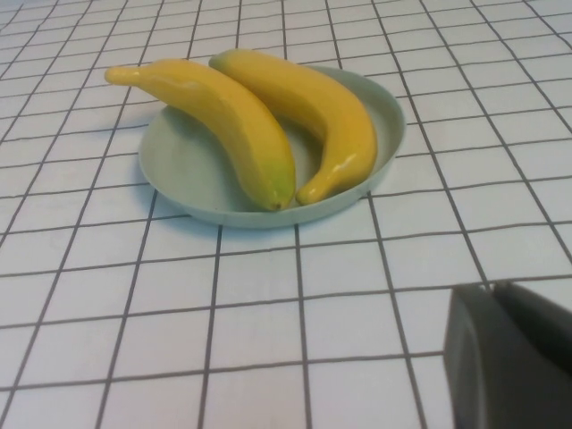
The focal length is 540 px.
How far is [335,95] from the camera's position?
39.2 centimetres

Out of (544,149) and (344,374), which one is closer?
(344,374)

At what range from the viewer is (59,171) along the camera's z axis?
1.406 feet

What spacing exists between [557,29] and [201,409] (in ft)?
1.59

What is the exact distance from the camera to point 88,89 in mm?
537

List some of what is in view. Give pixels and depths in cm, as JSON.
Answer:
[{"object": "blue-green plate", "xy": [180, 165], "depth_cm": 41.0}]

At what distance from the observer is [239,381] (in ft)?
0.87

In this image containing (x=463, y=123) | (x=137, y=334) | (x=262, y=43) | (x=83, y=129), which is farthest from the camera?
(x=262, y=43)

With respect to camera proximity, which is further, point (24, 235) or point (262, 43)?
point (262, 43)

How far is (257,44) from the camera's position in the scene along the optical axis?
577 mm

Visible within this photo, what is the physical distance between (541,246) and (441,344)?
0.09m

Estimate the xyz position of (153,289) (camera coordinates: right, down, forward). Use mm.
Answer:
(-77, 37, 320)

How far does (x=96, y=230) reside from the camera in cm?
36.8

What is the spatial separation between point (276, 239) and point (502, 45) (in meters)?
0.32

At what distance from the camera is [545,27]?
1.737 ft

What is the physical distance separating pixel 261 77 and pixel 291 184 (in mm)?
126

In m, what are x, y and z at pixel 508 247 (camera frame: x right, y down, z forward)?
(0.128, 0.012, 0.314)

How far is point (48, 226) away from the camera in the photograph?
376 millimetres
